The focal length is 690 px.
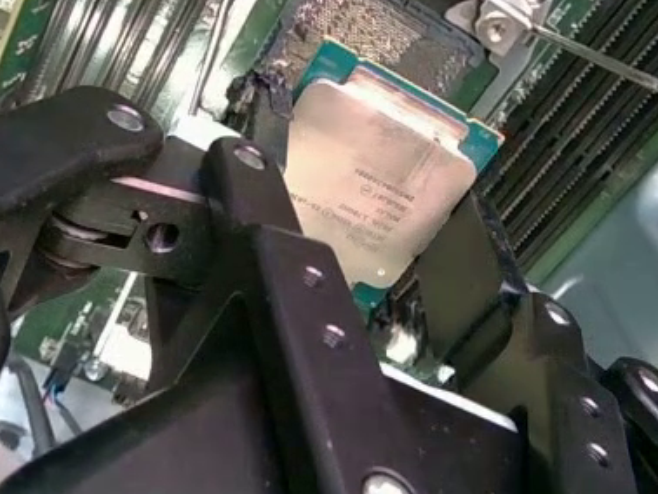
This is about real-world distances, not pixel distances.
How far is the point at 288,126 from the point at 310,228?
1.14 inches

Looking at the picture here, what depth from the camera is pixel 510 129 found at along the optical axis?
19.6 cm

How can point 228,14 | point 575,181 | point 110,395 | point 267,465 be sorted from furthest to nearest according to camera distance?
point 110,395 > point 575,181 > point 228,14 > point 267,465

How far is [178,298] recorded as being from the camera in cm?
11.2

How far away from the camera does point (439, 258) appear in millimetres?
156

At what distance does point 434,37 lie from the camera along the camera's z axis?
18.1 centimetres

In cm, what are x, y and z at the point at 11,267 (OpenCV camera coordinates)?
(-4.2, 0.3, 8.9)

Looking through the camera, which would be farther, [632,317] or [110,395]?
[110,395]

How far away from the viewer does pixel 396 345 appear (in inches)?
8.66

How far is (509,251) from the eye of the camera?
14.1 centimetres

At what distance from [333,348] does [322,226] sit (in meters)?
0.081

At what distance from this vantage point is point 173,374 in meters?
0.099

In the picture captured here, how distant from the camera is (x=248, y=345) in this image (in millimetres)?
85

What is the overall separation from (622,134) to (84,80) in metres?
0.152

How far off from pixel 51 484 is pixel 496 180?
169mm

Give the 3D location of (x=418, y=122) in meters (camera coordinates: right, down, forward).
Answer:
(0.019, -0.026, 0.146)

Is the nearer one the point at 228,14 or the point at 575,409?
the point at 575,409

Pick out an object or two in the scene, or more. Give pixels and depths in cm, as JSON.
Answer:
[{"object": "cpu", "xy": [397, 164], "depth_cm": 14.9}]
